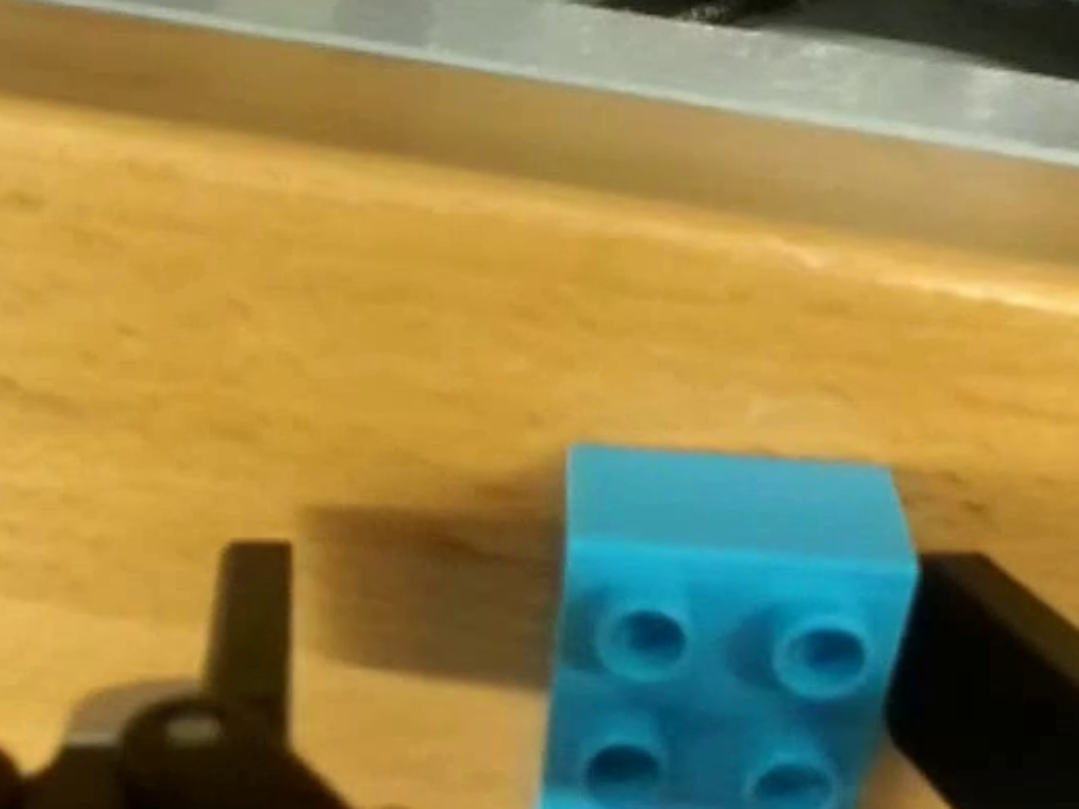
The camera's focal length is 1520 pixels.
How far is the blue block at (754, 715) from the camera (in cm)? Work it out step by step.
Physical span ≈ 3.3 cm
Opposite edges: (549, 695), (883, 728)
Apparent span = √((883 − 549)² + (728 − 695)²) = 336 px
Depth = focal length × physical span / apparent span = 1520 × 3.3 / 336 = 14.9 cm
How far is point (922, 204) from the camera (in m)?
0.159
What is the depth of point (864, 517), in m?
0.152
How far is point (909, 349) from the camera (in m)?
0.153
